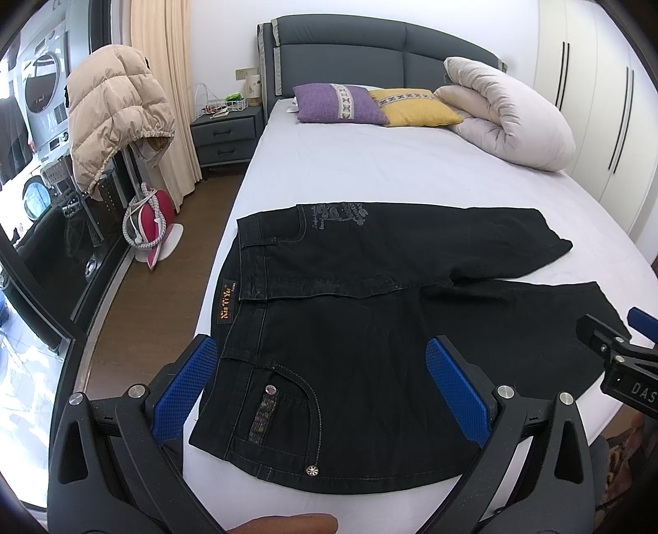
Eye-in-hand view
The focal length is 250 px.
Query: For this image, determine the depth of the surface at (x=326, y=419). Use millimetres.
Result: Around 197 mm.
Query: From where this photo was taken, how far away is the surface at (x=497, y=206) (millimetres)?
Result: Around 553 mm.
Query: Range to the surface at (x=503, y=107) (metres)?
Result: Around 0.718 m.
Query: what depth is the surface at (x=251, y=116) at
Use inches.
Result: Around 55.6 in.
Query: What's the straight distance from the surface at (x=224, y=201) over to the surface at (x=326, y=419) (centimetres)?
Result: Around 166.8 cm.
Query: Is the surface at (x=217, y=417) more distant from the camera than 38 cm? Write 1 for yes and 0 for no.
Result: 0
